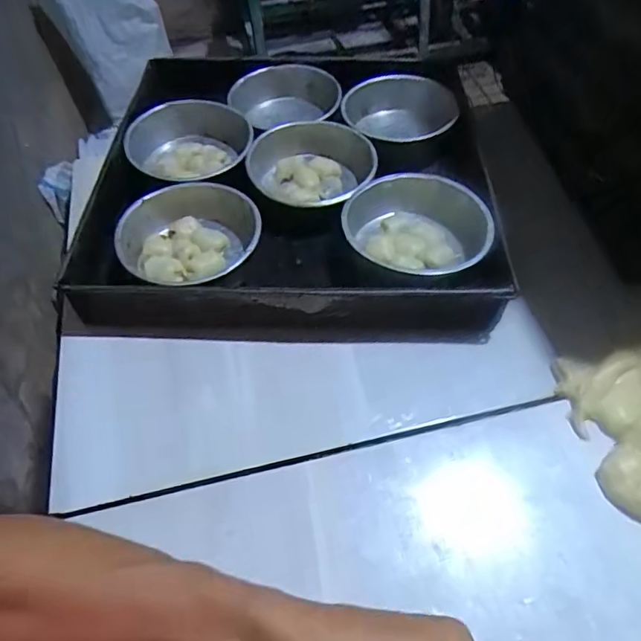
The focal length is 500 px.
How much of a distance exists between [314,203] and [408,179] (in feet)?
0.377

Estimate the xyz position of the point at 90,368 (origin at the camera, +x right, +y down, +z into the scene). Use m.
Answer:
(-0.254, 0.053, 0.553)

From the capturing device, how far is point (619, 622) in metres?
0.374

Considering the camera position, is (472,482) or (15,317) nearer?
(472,482)

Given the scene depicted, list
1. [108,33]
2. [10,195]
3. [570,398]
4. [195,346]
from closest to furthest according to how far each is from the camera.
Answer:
[570,398]
[195,346]
[10,195]
[108,33]

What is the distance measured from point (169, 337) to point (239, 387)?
95mm

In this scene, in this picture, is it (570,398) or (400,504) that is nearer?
(400,504)

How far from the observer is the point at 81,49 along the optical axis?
184.5 cm

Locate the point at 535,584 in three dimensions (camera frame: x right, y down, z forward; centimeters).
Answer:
(16.8, 20.5, 39.0)

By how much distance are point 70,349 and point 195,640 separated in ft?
1.208

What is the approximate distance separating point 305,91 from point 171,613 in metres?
0.720

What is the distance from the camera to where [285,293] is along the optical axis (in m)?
0.489

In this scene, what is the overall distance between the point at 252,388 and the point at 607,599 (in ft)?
1.214

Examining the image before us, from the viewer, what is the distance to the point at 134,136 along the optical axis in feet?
2.315

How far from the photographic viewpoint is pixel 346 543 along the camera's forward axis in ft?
1.357

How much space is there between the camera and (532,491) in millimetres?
430

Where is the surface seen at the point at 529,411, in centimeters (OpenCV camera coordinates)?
(19.7, 8.6, 47.4)

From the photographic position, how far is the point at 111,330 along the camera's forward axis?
0.523 meters

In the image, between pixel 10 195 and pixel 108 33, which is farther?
pixel 108 33

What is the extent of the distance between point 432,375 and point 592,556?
0.695 ft

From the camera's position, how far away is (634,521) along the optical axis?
1.347 feet

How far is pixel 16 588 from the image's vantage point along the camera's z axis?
0.269m

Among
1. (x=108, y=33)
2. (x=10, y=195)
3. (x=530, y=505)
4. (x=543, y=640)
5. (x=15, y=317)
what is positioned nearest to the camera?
(x=543, y=640)
